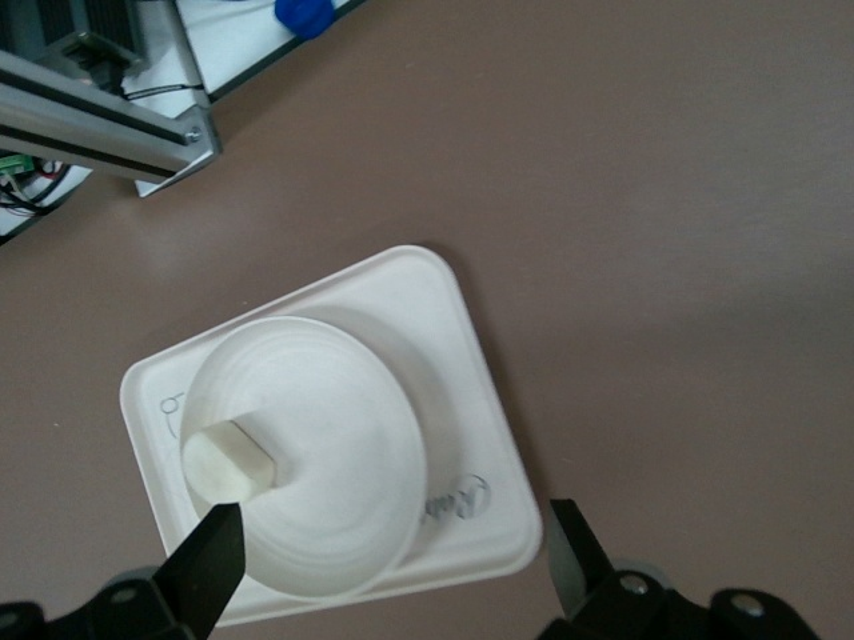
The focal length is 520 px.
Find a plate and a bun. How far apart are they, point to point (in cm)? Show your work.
Plate: at (335, 440), depth ≈ 36.8 cm
Bun: at (227, 460), depth ≈ 35.1 cm
Offset across the image ≈ 7.2 cm
Depth offset = 36.8 - 35.1 = 1.7 cm
Total distance = √(offset across the image² + depth offset²) = √(7.2² + 1.7²) = 7.4 cm
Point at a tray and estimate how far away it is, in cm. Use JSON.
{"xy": [454, 335], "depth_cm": 33.4}
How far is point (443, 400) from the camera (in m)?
0.339
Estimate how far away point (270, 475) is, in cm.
37.9
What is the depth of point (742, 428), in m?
0.283
